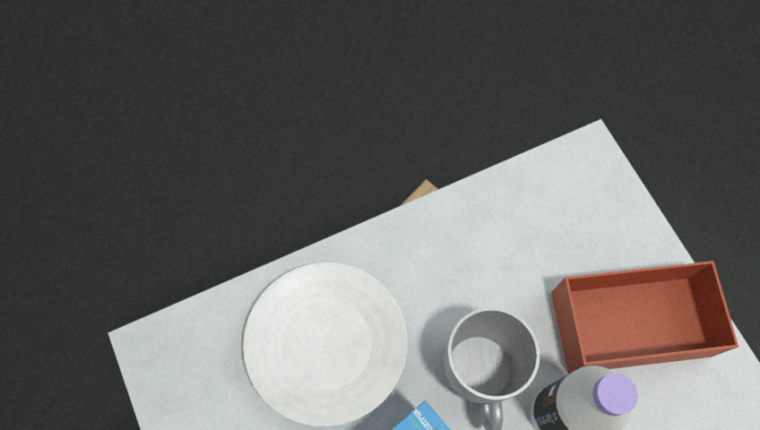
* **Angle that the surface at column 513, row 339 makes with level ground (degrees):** 85
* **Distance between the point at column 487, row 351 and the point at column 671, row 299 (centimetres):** 20.1
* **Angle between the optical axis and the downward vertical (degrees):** 21
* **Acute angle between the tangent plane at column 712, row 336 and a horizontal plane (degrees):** 90
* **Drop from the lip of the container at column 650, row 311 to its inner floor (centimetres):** 5.4
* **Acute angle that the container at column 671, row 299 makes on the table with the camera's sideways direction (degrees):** 7
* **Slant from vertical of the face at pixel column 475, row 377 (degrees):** 90
